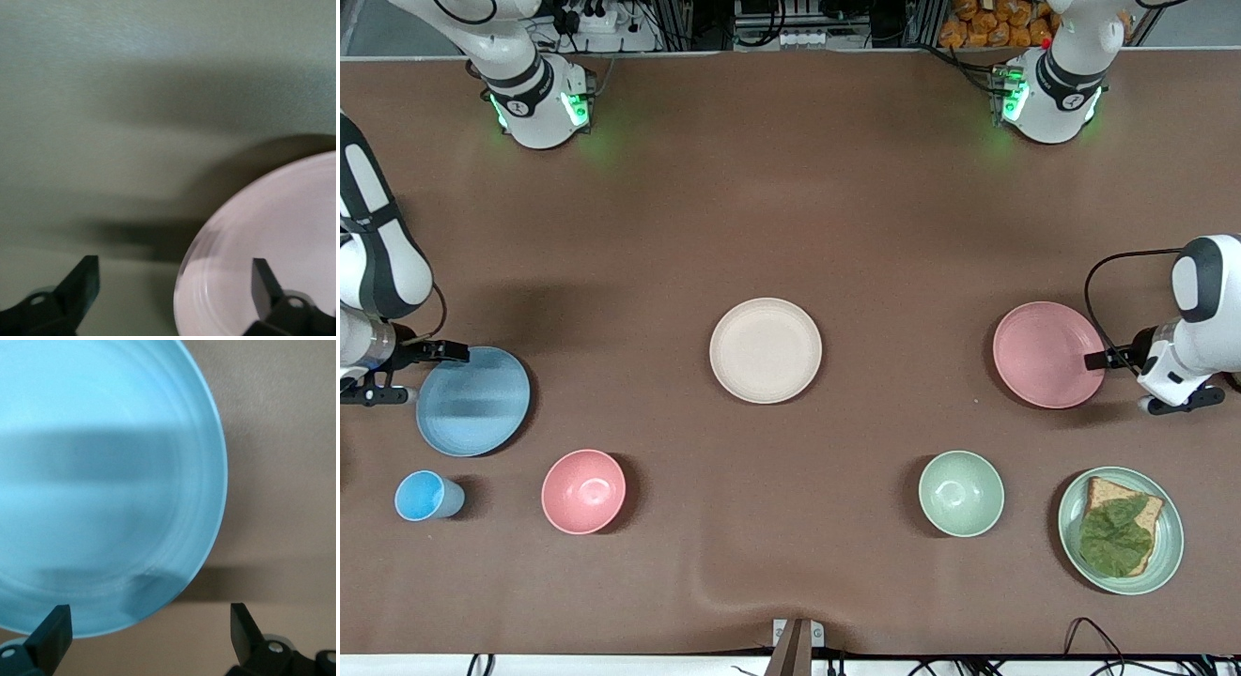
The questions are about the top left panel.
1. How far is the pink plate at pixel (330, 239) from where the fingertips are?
105 mm
